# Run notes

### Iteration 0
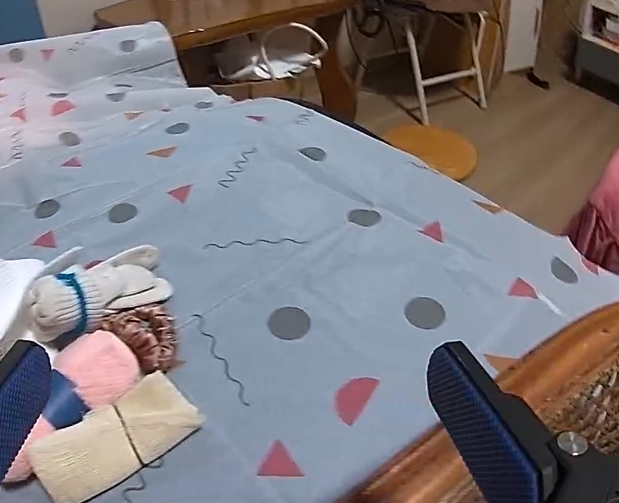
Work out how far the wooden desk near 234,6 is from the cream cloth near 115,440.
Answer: The distance is about 1.003 m.

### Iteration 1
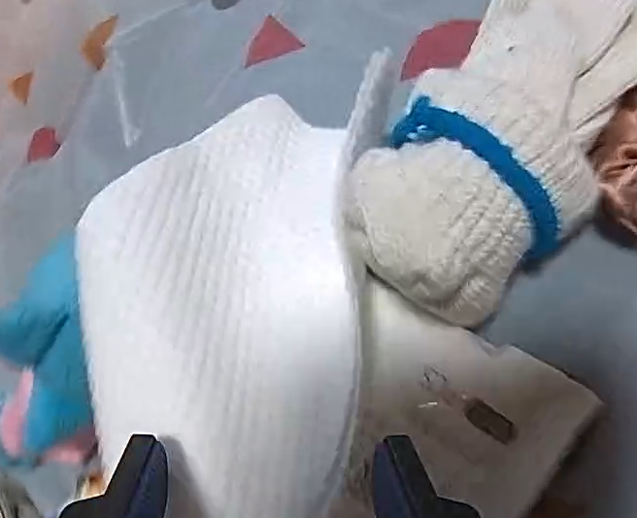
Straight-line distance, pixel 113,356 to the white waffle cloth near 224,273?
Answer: About 0.033 m.
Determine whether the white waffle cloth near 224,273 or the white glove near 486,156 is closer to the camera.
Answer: The white glove, by the look of it.
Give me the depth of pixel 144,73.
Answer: 0.273 m or so.
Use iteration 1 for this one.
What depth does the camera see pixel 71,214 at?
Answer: Roughly 0.286 m.

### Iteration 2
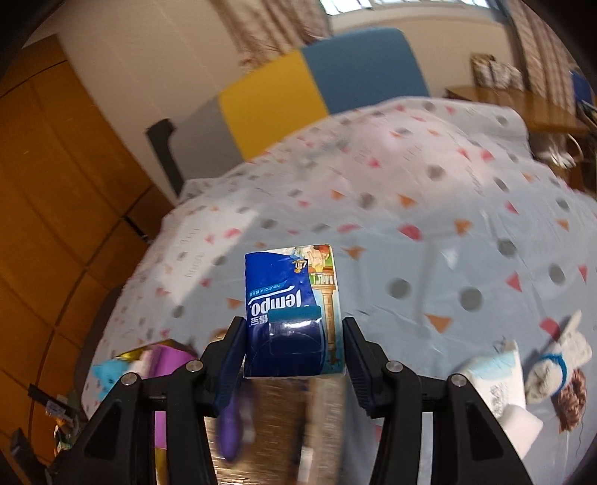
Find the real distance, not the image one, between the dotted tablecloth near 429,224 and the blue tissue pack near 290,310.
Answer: approx 0.277 m
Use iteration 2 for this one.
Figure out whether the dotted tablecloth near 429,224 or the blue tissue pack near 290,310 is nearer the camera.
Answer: That would be the blue tissue pack.
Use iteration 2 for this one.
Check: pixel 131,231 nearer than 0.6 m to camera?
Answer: no

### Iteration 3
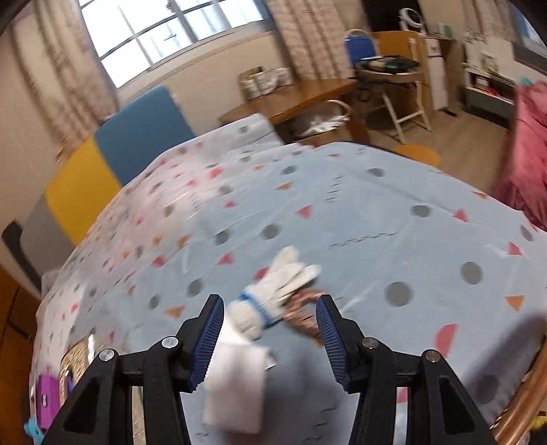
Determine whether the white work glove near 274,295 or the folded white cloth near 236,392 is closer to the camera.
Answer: It looks like the folded white cloth is nearer.
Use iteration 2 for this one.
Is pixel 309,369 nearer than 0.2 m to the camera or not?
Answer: yes

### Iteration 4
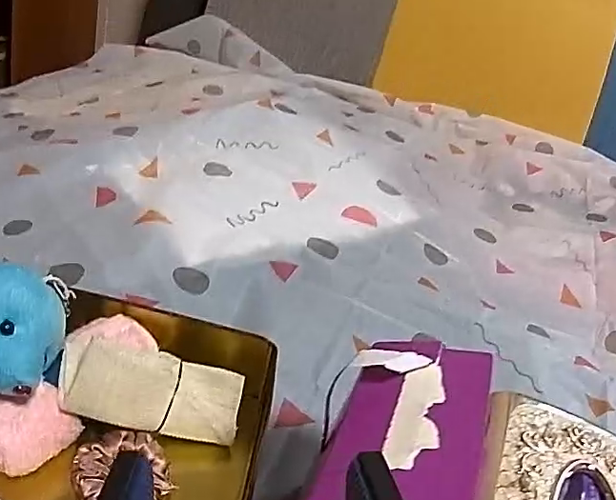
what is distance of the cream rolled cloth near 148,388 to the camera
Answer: Approximately 0.305 m.
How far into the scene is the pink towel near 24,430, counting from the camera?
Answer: Approximately 0.266 m.
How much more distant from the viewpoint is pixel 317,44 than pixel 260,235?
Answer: Estimated 0.495 m.
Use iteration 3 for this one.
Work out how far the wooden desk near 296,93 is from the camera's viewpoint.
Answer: It's roughly 0.905 m from the lens.
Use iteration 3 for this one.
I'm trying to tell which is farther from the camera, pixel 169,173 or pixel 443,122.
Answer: pixel 443,122
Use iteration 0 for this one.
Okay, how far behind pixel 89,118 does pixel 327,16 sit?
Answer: Looks like 0.441 m.
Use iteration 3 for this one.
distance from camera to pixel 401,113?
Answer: Depth: 1.411 m.
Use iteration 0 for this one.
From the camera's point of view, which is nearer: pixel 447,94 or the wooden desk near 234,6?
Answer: The wooden desk near 234,6, by the look of it.
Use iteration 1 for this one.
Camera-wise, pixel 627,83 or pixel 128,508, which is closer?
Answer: Pixel 128,508.
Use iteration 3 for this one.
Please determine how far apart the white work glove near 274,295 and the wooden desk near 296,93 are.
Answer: 0.956 m
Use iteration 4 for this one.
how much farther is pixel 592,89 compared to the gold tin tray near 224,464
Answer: Roughly 0.563 m farther from the camera.
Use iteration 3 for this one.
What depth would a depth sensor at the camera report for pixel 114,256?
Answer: Depth: 0.550 m.
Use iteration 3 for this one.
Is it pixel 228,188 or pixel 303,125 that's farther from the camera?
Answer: Pixel 303,125 is further.
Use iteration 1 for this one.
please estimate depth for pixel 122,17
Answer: The depth is 0.278 m.
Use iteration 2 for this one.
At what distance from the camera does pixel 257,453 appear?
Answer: 0.115 m from the camera.
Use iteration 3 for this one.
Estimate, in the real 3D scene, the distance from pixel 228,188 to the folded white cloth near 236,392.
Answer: Estimated: 0.414 m.
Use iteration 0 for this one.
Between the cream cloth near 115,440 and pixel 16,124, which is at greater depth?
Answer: The more distant is pixel 16,124.
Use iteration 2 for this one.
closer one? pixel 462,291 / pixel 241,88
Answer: Pixel 462,291, by the look of it.
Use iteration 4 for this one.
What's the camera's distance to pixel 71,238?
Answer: Pixel 71,238 sits about 0.481 m away.
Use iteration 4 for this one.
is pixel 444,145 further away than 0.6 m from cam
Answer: yes
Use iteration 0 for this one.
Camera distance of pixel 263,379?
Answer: Close to 0.300 m.
